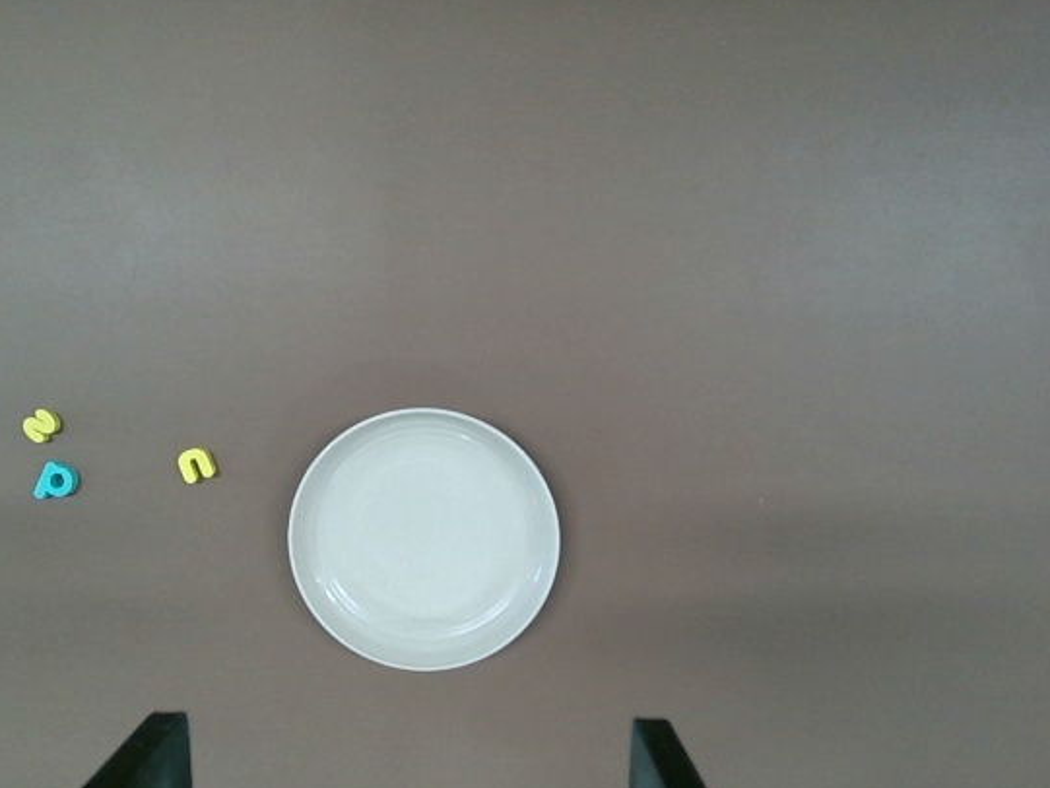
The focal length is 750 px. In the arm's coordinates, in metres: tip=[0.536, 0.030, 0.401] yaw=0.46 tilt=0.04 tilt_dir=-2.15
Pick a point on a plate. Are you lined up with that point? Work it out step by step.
Plate: at (426, 530)
Going straight down, the gripper lands at: (465, 468)
Error right in the picture ≈ -0.031 m
Error up in the picture ≈ -0.047 m
Picture right, in the arm's axes = (cos(yaw), sin(yaw)) = (cos(0.46), sin(0.46)) = (0.896, 0.444)
Picture up, in the arm's axes = (-sin(yaw), cos(yaw)) = (-0.444, 0.896)
Move = error right · picture right + error up · picture up = -0.031 · (0.896, 0.444) + (-0.047) · (-0.444, 0.896) = (-0.007, -0.056) m
Target = tip + move = (0.536, 0.030) + (-0.007, -0.056) = (0.529, -0.026) m
Length of the move = √((-0.007)² + (-0.056)²) = 0.056 m
Lined up (within 0.02 m)? 0.056 ≥ 0.02, so no
